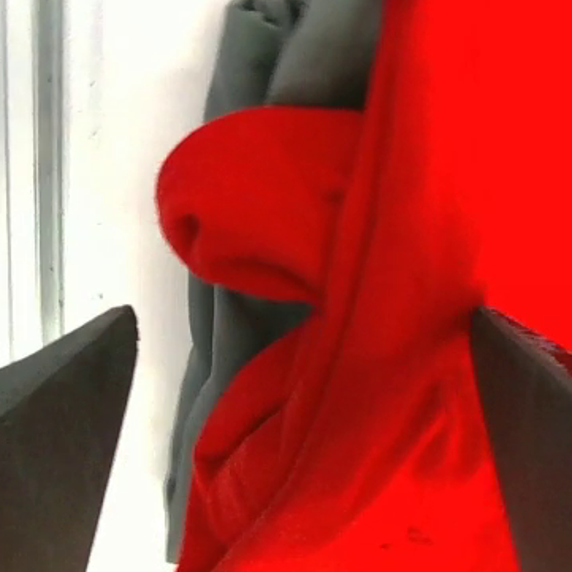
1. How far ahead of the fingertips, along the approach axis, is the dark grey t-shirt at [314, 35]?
Approx. 4.5 centimeters.
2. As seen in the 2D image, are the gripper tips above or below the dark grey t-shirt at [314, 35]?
Below.
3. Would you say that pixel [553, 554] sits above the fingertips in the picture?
No.
